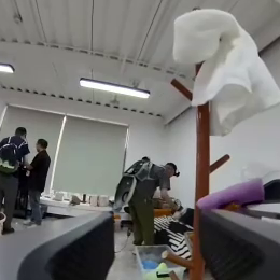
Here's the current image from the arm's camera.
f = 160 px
(1) Please report the distance between the lens and point x=93, y=171. Give it in metres.
Solution: ~3.98 meters
(2) Taking 3 meters as the threshold, is point x=59, y=99 beyond it from the camera? Return a boolean.
Solution: true
(3) Measure the straight-line distance from point x=59, y=99 to point x=169, y=39. Give it in metres.
Solution: ~3.27 meters
(4) distance from camera to point x=90, y=81 (metres)?
Solution: ~2.45 meters
